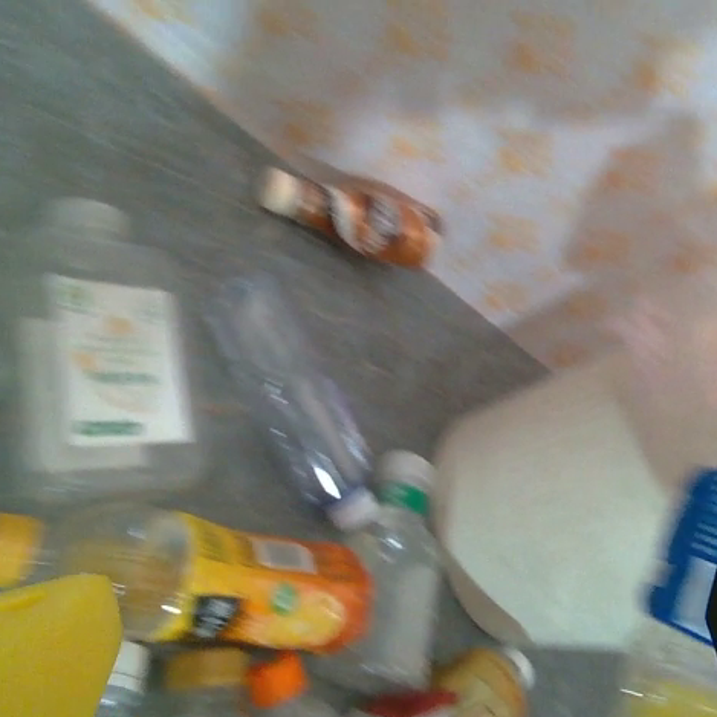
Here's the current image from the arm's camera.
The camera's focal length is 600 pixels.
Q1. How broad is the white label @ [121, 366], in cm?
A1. 6.2

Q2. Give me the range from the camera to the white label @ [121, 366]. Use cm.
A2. 30.2

